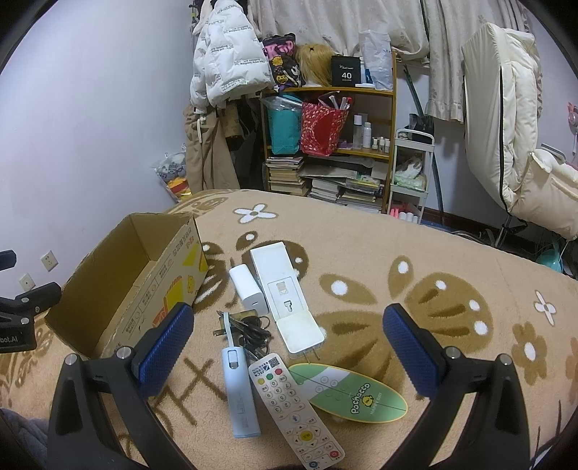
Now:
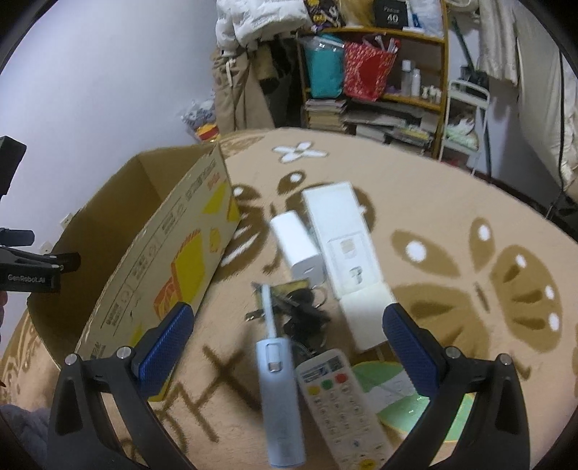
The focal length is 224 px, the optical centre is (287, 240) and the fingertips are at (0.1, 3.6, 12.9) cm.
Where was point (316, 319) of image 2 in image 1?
[261, 334]
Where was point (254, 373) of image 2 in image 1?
[220, 374]
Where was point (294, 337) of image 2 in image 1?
[246, 347]
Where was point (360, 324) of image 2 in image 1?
[291, 337]
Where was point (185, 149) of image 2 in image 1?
[168, 217]
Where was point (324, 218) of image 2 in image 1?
[265, 268]
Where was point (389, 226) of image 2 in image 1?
[319, 271]
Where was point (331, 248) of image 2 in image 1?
[269, 288]
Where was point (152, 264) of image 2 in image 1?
[153, 296]
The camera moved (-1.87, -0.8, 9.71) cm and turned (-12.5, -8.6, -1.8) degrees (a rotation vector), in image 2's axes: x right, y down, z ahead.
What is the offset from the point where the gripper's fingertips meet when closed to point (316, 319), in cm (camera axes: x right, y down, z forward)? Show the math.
Match in image 1: (261, 334)
Lens distortion: too large to triangulate
Estimated depth ≈ 17.2 cm
Right of the camera ≈ 2.4 cm
Down from the camera ≈ 6.4 cm
From the fingertips = (right, down, depth) - fingertips = (2.4, 6.4, 17.2) - (0.1, 3.6, 12.9) = (2.3, 2.8, 4.3) cm
Is that point where the fingertips would close? no
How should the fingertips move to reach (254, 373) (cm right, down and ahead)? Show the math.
Match in image 1: (220, 374)
Lens distortion: too large to triangulate
Estimated depth ≈ 16.0 cm
Right of the camera ≈ -2.8 cm
Down from the camera ≈ 11.1 cm
From the fingertips = (right, down, depth) - fingertips = (-2.8, 11.1, 16.0) - (0.1, 3.6, 12.9) = (-2.9, 7.5, 3.1) cm
Is that point where the fingertips would close? no
